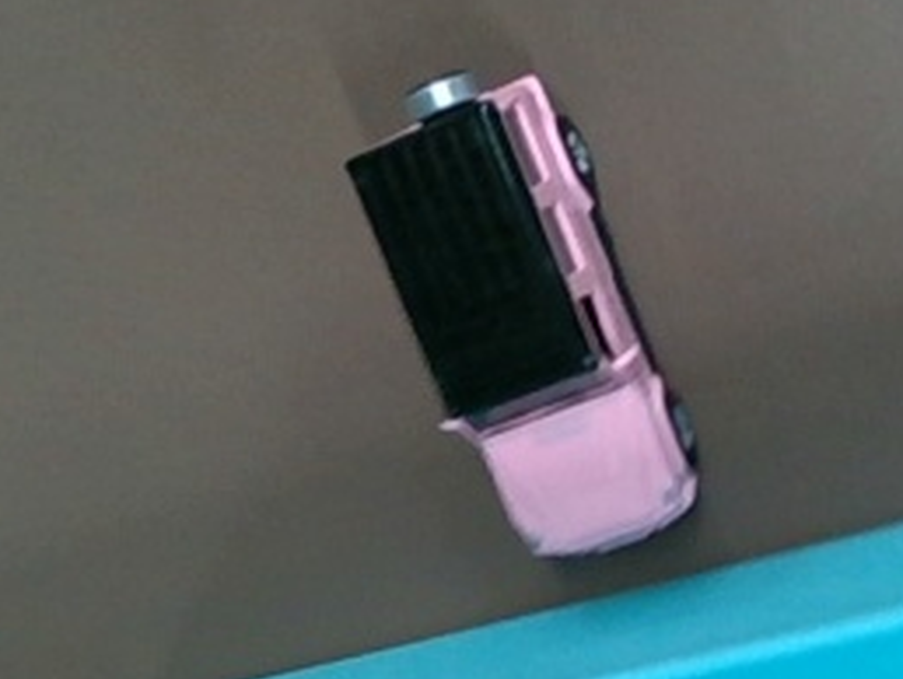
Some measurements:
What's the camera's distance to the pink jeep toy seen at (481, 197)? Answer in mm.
335 millimetres

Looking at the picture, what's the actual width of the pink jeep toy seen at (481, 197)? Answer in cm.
5.4 centimetres

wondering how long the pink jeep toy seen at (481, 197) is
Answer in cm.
12.9 centimetres

